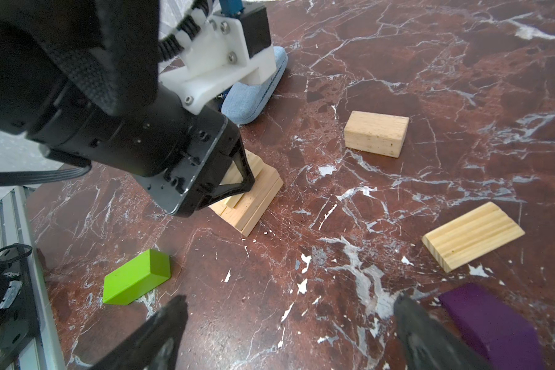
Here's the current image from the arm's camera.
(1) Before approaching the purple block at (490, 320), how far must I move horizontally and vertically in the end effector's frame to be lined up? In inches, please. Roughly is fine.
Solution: right: 5 in, then down: 2 in
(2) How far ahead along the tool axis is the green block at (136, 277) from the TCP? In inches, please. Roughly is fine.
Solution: ~4 in
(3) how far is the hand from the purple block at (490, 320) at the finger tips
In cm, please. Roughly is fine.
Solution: ~14 cm
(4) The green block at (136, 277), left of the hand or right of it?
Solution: left
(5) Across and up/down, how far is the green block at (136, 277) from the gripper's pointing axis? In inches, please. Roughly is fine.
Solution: left: 6 in, then down: 4 in
